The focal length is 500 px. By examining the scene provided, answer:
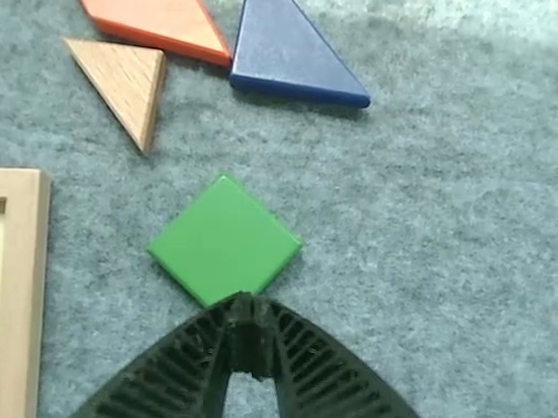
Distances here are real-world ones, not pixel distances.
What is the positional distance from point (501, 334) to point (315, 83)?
0.343 ft

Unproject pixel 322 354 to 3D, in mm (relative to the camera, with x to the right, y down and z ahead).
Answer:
(9, 30, 101)

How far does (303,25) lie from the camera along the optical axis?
17.1 centimetres

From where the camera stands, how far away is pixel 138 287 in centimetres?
16.4

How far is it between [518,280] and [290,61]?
0.107m

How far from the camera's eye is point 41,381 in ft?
0.519

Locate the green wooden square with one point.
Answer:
(224, 240)

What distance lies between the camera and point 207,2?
181mm

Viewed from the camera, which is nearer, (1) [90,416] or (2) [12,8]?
(1) [90,416]

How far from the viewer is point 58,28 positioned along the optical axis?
0.178m

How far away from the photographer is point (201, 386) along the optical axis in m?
0.092

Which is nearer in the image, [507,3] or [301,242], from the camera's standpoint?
[301,242]

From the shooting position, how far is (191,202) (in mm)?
170

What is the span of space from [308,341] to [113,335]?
8.1cm

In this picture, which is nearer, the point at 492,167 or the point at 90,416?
the point at 90,416

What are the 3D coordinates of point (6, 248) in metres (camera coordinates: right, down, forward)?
(-0.084, 0.012, 0.156)

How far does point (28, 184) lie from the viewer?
0.159 meters

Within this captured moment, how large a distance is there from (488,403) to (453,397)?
12 mm
